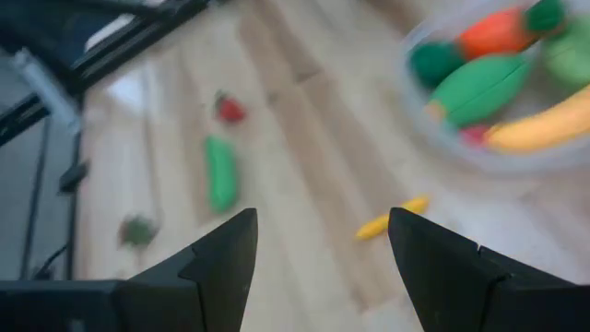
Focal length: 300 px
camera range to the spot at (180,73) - 486 mm.
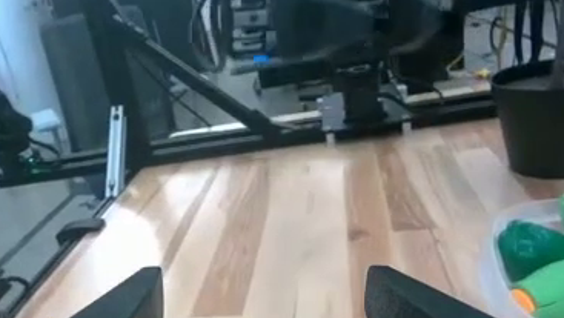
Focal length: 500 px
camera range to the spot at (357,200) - 567 mm.
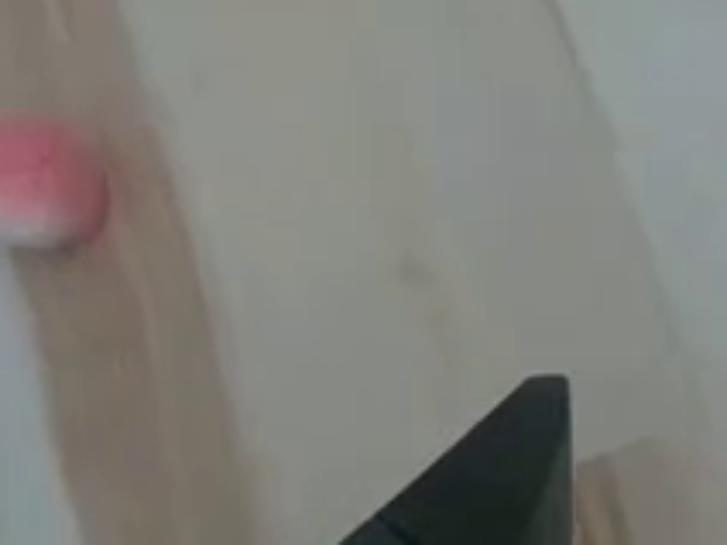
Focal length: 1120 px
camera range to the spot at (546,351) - 236 mm.
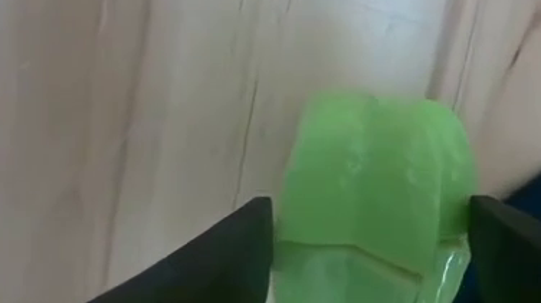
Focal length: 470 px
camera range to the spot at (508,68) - 129 mm.
